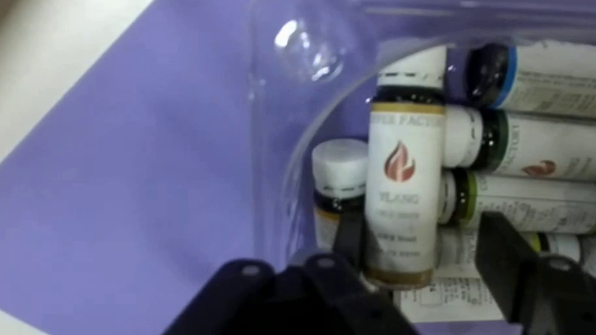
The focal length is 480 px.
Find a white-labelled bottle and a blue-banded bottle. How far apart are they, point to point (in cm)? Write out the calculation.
White-labelled bottle: at (400, 190), depth: about 14.8 cm
Blue-banded bottle: at (589, 78), depth: about 15.4 cm
Gap across the image: about 7.1 cm
Depth gap = 15.4 - 14.8 = 0.6 cm
Straight-line distance = sqrt(gap across the image^2 + depth gap^2) = sqrt(7.1^2 + 0.6^2) = 7.1 cm
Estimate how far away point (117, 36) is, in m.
0.15
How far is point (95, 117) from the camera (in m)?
0.17
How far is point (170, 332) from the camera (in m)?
0.10
